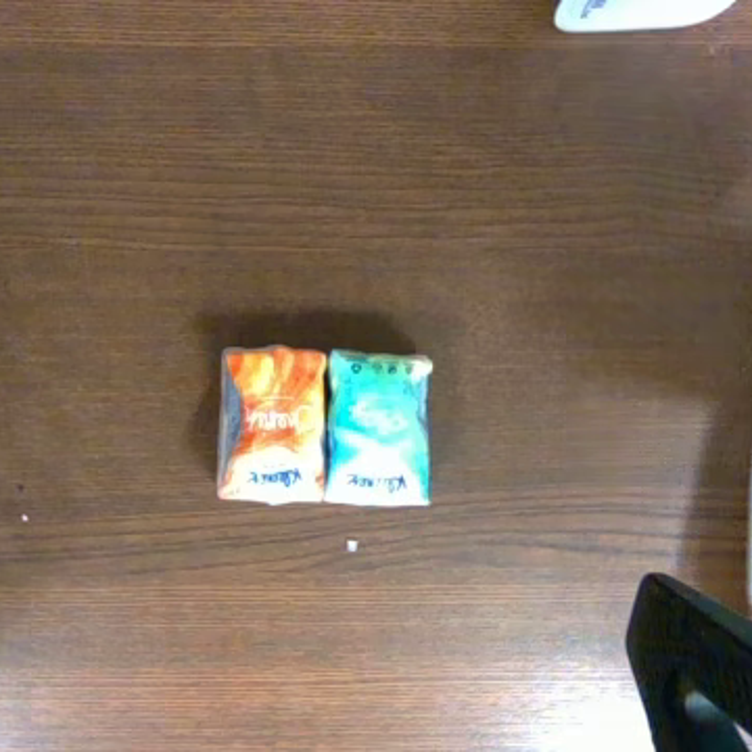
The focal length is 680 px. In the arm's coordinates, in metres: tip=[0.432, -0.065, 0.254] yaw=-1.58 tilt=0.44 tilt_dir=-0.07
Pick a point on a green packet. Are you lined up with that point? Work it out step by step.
Green packet: pixel (379, 383)
Where the gripper would land: (284, 438)
Gap right in the image: about 0.045 m
Gap up in the image: about 0.026 m
Image right, in the arm's axes = (cos(yaw), sin(yaw)) = (cos(-1.58), sin(-1.58)) = (-0.009, -1.000)
Image up, in the arm's axes = (-sin(yaw), cos(yaw)) = (1.000, -0.009)
Move = gap right * image right + gap up * image up = 0.045 * (-0.009, -1.000) + 0.026 * (1.000, -0.009) = (0.026, -0.045) m
New position = tip + move = (0.432, -0.065) + (0.026, -0.045) = (0.458, -0.110) m
Distance to move = sqrt(0.026^2 + (-0.045)^2) = 0.052 m
Lined up (within 0.02 m)? 0.052 >= 0.02, so no
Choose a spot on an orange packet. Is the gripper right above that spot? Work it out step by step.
Orange packet: pixel (272, 389)
Where the gripper would land: (284, 438)
Gap right in the image: about -0.006 m
Gap up in the image: about 0.023 m
Image right, in the arm's axes = (cos(yaw), sin(yaw)) = (cos(-1.58), sin(-1.58)) = (-0.009, -1.000)
Image up, in the arm's axes = (-sin(yaw), cos(yaw)) = (1.000, -0.009)
Move = gap right * image right + gap up * image up = -0.006 * (-0.009, -1.000) + 0.023 * (1.000, -0.009) = (0.023, 0.006) m
New position = tip + move = (0.432, -0.065) + (0.023, 0.006) = (0.455, -0.059) m
Distance to move = sqrt(0.023^2 + 0.006^2) = 0.024 m
Lined up (within 0.02 m)? 0.024 >= 0.02, so no
